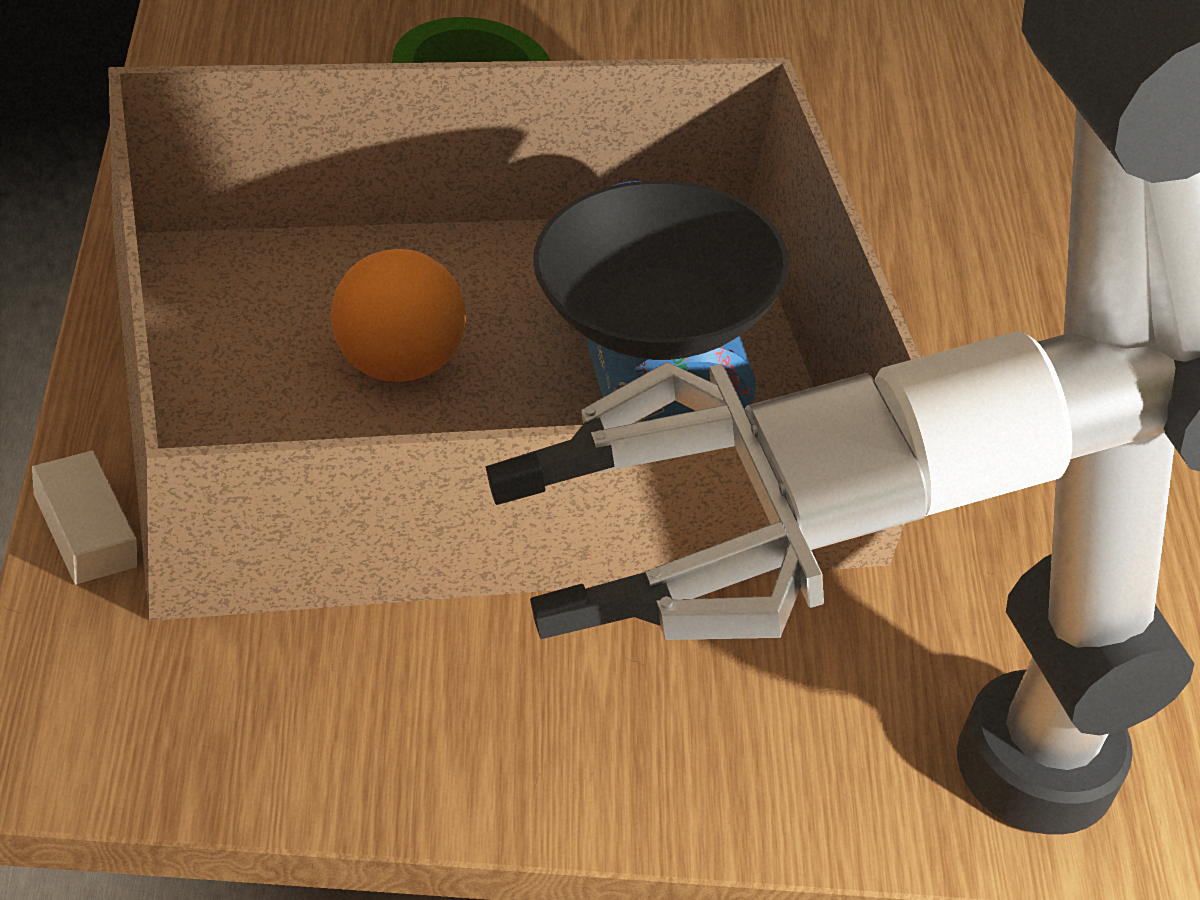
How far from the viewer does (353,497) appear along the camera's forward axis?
1.066 metres

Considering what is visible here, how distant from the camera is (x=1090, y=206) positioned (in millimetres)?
790

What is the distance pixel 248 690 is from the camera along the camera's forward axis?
1080 millimetres

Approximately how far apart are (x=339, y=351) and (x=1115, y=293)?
55.4 cm

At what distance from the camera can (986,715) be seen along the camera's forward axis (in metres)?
1.089

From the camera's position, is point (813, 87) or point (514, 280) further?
point (813, 87)

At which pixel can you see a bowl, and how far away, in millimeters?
(660, 267), 1206 millimeters

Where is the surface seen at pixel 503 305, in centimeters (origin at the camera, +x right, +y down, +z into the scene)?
(-5.7, -8.6, 129.7)

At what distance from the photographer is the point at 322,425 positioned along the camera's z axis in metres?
1.208

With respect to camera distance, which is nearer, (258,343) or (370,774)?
(370,774)

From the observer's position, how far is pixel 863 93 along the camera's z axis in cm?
150.1

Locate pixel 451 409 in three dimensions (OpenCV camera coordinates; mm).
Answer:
(-84, -23, 1230)

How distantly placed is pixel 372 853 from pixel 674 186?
40.7 centimetres

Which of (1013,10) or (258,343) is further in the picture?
(1013,10)

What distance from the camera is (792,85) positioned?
1.291 meters

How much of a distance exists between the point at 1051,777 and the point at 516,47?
605mm

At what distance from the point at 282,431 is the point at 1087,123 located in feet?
1.862

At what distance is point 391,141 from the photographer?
4.220 feet
